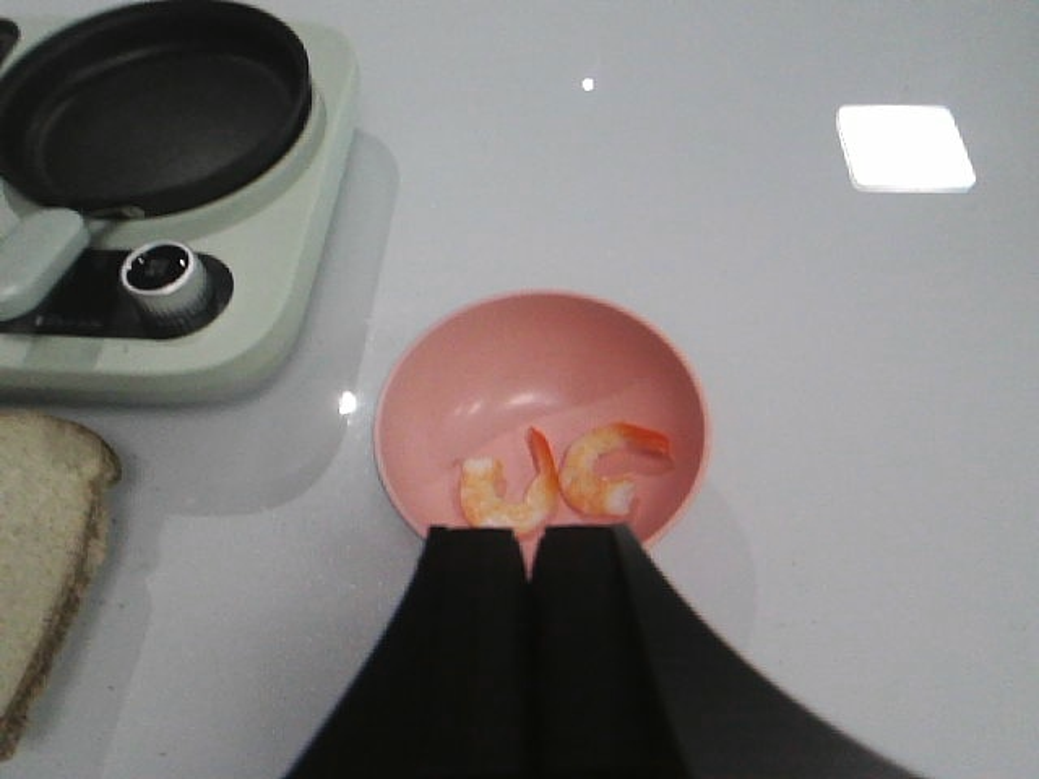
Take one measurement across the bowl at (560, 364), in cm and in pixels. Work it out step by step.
Real size ≈ 13.6 cm
Edges: (378, 408), (707, 422)
Size in pixels = √((707 − 378)² + (422 − 408)²) = 329 px
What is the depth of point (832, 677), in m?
0.323
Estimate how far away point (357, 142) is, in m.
0.509
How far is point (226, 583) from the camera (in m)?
0.353
